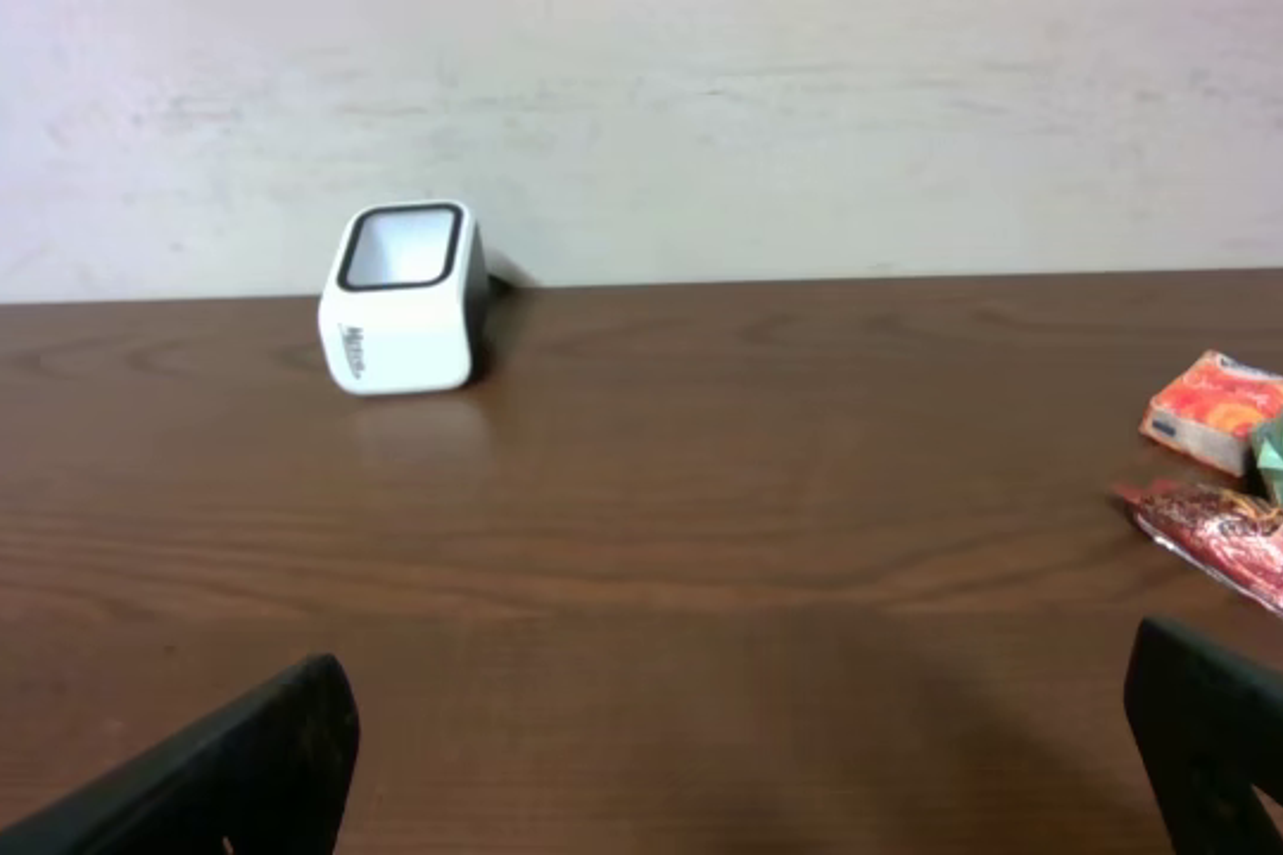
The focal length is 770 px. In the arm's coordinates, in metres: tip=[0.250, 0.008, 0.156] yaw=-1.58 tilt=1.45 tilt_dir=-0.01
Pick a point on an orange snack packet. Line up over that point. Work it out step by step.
Orange snack packet: pixel (1224, 395)
Where the gripper would land: below the image
Gap right in the image ~ 0.254 m
Gap up in the image ~ 0.279 m
Image right, in the arm's axes = (cos(yaw), sin(yaw)) = (cos(-1.58), sin(-1.58)) = (-0.009, -1.000)
Image up, in the arm's axes = (-sin(yaw), cos(yaw)) = (1.000, -0.009)
Move = gap right * image right + gap up * image up = 0.254 * (-0.009, -1.000) + 0.279 * (1.000, -0.009) = (0.277, -0.257) m
New position = tip + move = (0.250, 0.008) + (0.277, -0.257) = (0.527, -0.249) m
Length of the move = sqrt(0.277**2 + (-0.257)**2) = 0.378 m
Lined up before the move (within 0.02 m)? 0.378 >= 0.02, so no
